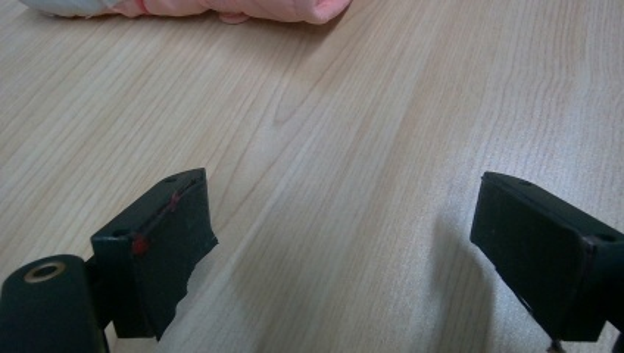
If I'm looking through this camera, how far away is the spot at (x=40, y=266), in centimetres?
~6.2 centimetres.
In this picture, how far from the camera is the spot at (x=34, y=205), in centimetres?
~13.1 centimetres.
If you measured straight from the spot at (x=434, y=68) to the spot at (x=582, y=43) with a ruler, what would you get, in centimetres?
~6.3 centimetres.
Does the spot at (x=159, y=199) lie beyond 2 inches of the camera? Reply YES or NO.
YES.
